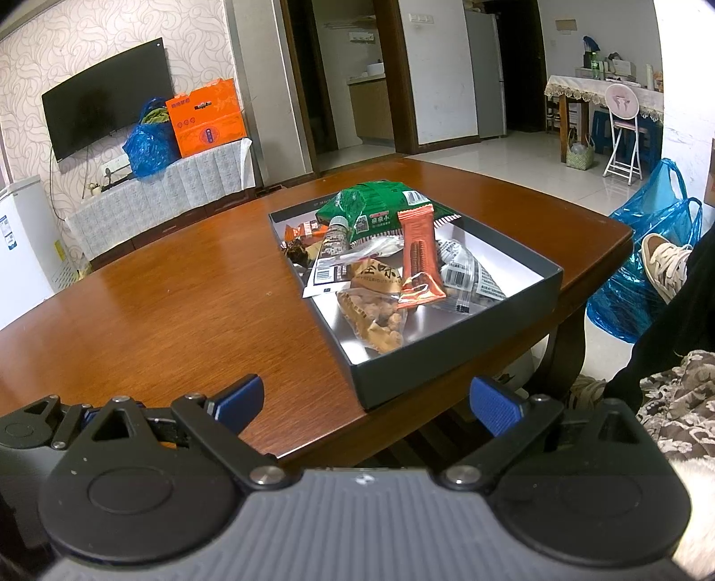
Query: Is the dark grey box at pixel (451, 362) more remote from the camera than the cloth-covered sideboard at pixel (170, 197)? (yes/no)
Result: no
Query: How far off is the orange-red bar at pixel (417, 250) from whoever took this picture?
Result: about 28.0 centimeters
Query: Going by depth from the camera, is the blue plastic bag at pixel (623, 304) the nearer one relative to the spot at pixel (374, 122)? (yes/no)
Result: yes
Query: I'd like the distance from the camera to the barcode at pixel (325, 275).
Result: about 27.9 centimeters
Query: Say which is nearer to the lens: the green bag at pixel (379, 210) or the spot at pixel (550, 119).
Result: the green bag at pixel (379, 210)
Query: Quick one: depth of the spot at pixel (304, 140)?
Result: about 229.3 centimeters
